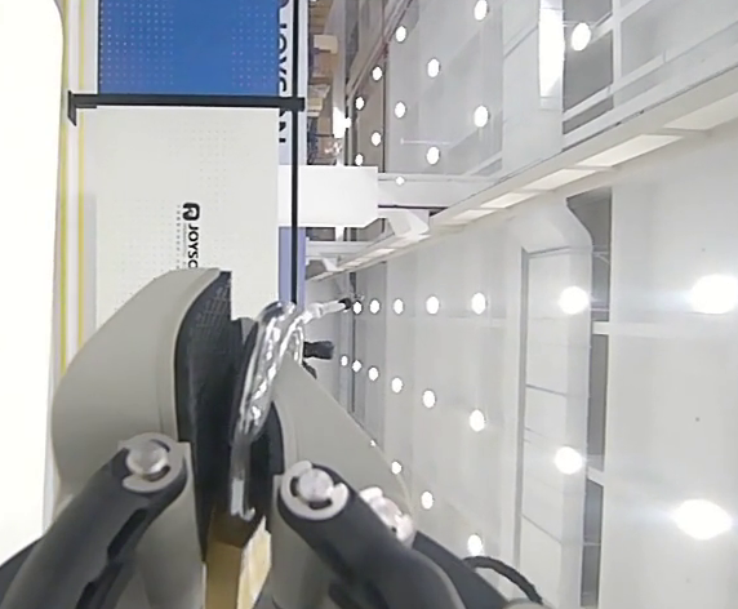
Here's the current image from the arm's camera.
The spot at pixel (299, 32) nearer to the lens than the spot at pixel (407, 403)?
Yes

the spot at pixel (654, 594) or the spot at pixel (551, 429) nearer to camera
Of the spot at pixel (654, 594) and the spot at pixel (551, 429), the one in front from the camera's view is the spot at pixel (654, 594).

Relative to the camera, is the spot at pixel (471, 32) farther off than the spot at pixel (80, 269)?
Yes

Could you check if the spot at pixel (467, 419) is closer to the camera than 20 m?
Yes

